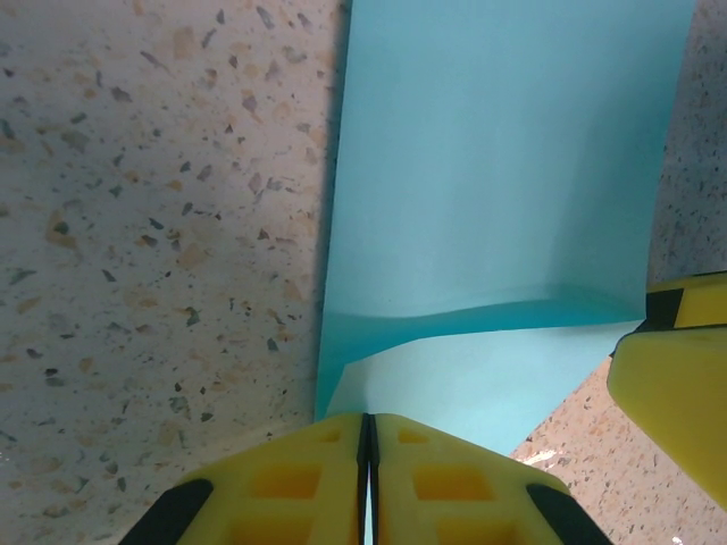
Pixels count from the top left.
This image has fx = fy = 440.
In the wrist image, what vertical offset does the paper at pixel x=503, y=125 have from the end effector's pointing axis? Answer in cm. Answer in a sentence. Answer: From the hand camera's perspective, the paper at pixel x=503, y=125 is offset from the gripper centerline by 5.7cm up.
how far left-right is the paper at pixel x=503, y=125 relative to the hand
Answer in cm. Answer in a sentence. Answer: To line the gripper up with the paper at pixel x=503, y=125, it needs to move 3.1cm to the right.
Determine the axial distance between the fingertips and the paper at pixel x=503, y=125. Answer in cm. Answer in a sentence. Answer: In the gripper's forward direction, the gap from the tips to the paper at pixel x=503, y=125 measures 4.0cm.
